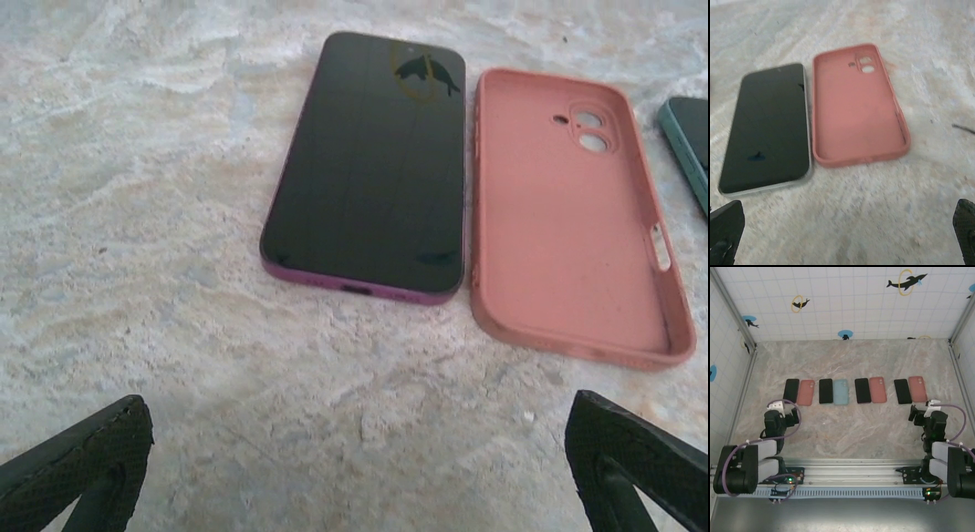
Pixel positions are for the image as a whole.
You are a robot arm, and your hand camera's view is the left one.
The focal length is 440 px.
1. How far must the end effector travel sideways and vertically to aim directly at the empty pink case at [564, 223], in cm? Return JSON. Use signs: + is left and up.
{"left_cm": -8.3, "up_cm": 1.0}
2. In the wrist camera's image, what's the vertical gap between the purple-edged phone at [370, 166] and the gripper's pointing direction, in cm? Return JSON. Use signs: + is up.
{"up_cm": 3.0}
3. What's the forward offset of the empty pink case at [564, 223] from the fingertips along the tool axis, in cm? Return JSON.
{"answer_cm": 9.2}
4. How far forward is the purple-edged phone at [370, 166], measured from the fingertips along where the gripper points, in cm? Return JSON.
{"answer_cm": 10.0}
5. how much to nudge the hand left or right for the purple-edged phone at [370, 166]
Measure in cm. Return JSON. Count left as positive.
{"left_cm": -0.5}
